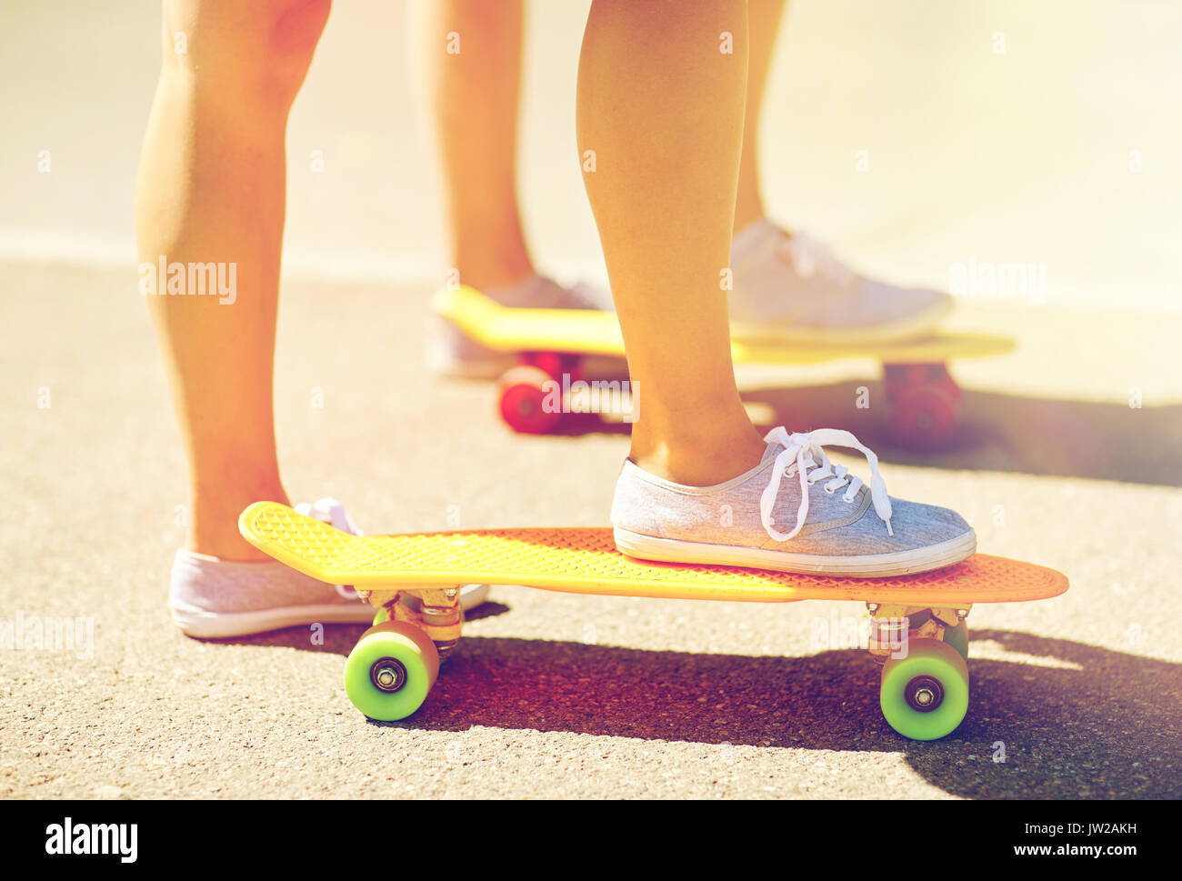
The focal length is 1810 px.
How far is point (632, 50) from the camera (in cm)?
119.5
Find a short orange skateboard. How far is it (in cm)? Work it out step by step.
Location: (599, 566)
Edges: (251, 543), (1060, 590)
Apparent span = sqrt((1060 - 251)**2 + (590 - 543)**2) = 810 px
Actual span ~ 55.6 cm
Distance = focal length * actual span / apparent span = 1810 * 55.6 / 810 = 124.2 cm
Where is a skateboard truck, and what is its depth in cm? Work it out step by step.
Location: (914, 627)
Edges: (870, 630), (962, 622)
Apparent span = sqrt((962 - 870)**2 + (630 - 622)**2) = 92 px
Actual span ~ 6.3 cm
Distance = focal length * actual span / apparent span = 1810 * 6.3 / 92 = 123.9 cm
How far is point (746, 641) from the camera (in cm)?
137.9
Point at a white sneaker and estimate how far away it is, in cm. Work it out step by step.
Location: (267, 590)
Edges: (168, 597), (487, 585)
Apparent span = sqrt((487 - 168)**2 + (597 - 585)**2) = 319 px
Actual span ~ 24.0 cm
Distance = focal length * actual span / apparent span = 1810 * 24.0 / 319 = 136.2 cm
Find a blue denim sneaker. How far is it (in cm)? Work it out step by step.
Location: (796, 503)
Edges: (611, 510), (969, 527)
Apparent span = sqrt((969 - 611)**2 + (527 - 510)**2) = 358 px
Actual span ~ 24.6 cm
Distance = focal length * actual span / apparent span = 1810 * 24.6 / 358 = 124.4 cm
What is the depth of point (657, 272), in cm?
121.5
